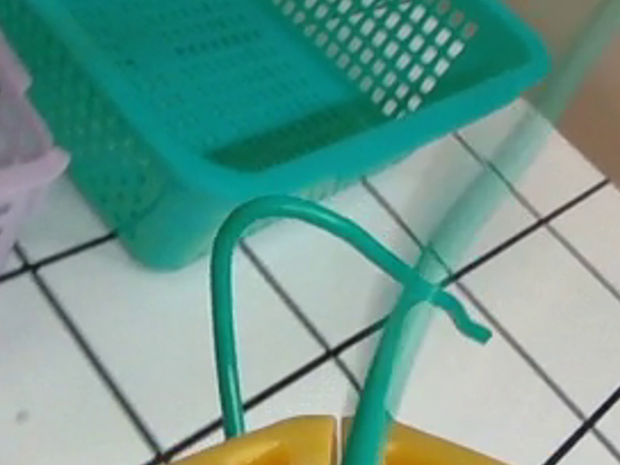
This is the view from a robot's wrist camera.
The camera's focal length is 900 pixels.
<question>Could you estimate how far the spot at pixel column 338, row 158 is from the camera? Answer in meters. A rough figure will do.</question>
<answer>0.35 meters</answer>
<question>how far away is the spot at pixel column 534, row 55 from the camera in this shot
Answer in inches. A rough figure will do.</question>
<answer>19 inches</answer>
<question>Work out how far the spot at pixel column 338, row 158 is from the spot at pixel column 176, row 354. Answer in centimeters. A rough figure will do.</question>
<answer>11 centimeters</answer>
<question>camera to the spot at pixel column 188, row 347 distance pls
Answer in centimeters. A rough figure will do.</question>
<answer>40 centimeters</answer>
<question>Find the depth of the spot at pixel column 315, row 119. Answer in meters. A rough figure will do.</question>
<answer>0.53 meters</answer>
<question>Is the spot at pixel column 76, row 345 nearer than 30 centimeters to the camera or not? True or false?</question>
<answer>False</answer>
